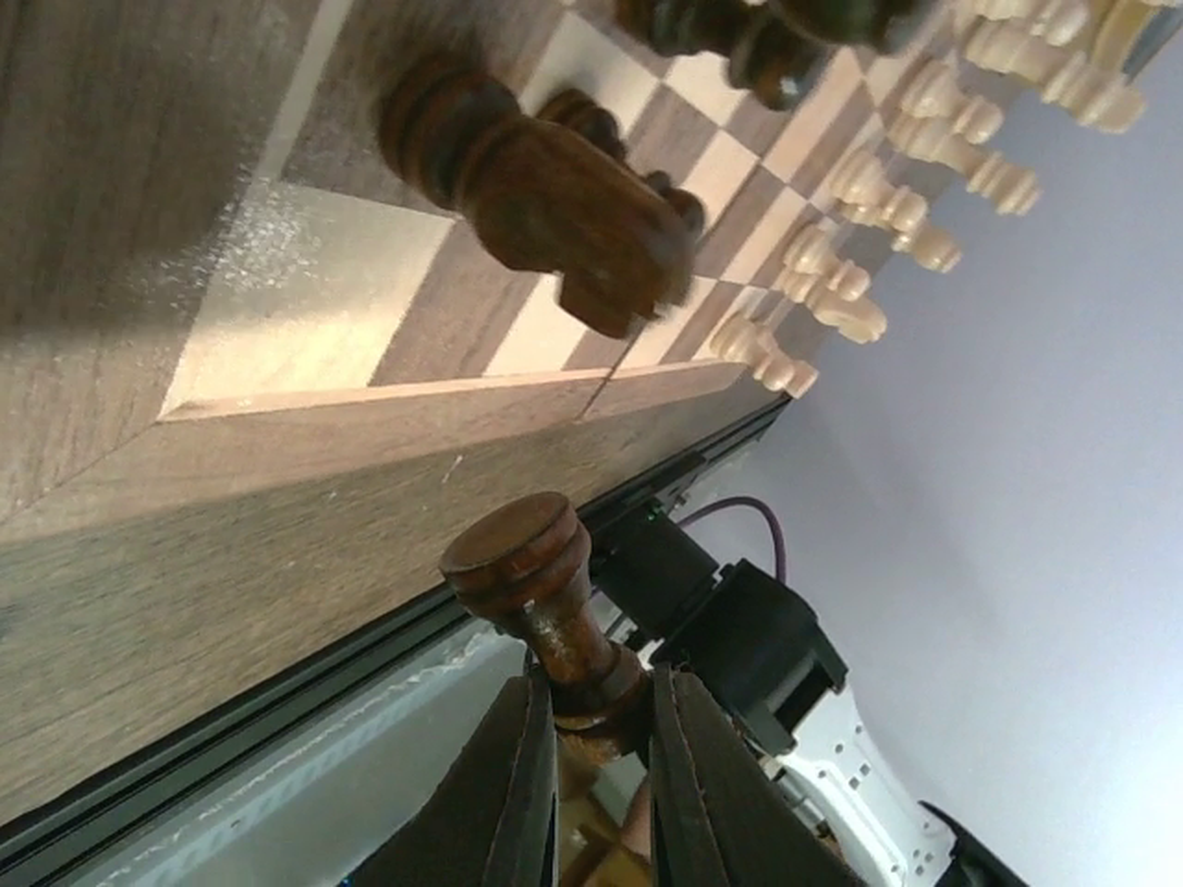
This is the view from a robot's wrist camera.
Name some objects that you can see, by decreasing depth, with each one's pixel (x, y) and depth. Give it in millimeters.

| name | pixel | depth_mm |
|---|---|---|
| light wooden chess piece | [862, 320] | 252 |
| light wooden chess piece | [740, 339] | 247 |
| light wooden chess piece | [810, 254] | 235 |
| light wooden chess piece | [1012, 189] | 228 |
| light wooden chess piece | [862, 187] | 221 |
| light wooden chess piece | [1104, 100] | 218 |
| light wooden chess piece | [934, 91] | 214 |
| wooden chessboard | [304, 313] | 93 |

